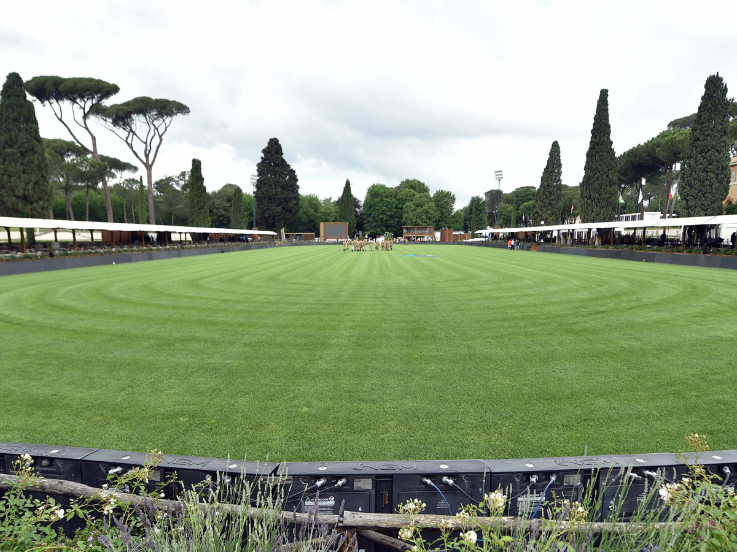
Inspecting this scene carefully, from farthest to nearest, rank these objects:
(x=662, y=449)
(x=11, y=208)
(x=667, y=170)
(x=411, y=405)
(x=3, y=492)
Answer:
(x=667, y=170), (x=11, y=208), (x=411, y=405), (x=662, y=449), (x=3, y=492)

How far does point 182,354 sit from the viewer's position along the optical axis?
5971 millimetres

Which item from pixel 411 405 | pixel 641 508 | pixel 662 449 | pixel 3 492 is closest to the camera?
pixel 641 508

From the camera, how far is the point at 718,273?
15875 mm

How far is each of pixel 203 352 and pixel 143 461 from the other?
12.5 ft

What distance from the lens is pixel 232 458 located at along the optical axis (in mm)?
3321

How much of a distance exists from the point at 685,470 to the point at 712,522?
70 centimetres

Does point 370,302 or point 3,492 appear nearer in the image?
point 3,492

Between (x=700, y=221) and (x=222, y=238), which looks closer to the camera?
(x=700, y=221)

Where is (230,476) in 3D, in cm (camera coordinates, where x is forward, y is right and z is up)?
(245, -86, -124)

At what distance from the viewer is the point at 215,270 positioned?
1775cm

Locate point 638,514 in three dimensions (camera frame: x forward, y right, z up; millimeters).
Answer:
(2001, 1344, -1194)

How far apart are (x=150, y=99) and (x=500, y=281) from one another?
5131 cm

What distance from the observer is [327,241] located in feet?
221

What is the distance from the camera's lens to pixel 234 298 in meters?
10.4

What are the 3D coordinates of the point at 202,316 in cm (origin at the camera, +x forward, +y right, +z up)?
(841, -351, -85)

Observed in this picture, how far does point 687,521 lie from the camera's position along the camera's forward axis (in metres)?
1.87

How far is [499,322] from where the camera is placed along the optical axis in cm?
772

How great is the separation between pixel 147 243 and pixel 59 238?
2861 centimetres

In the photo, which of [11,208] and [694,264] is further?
[11,208]

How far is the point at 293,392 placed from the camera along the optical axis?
15.3ft

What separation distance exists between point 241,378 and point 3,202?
36.1 meters

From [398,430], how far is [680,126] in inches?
2574
